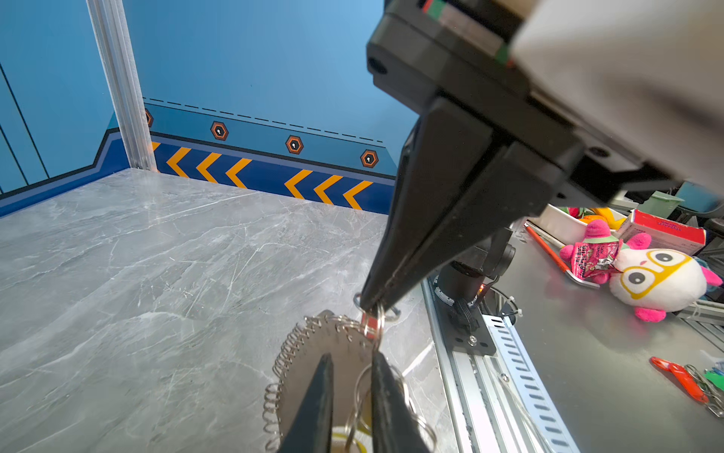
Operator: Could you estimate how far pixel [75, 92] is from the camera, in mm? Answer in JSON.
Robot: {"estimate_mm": 525}
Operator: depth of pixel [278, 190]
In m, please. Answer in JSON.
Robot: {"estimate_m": 0.712}
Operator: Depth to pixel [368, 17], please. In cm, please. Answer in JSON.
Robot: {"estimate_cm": 52.9}
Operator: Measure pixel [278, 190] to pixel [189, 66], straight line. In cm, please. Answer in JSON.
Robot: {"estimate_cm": 33.4}
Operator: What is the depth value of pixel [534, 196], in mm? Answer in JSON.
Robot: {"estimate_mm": 76}
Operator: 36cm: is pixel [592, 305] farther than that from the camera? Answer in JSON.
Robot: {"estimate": true}
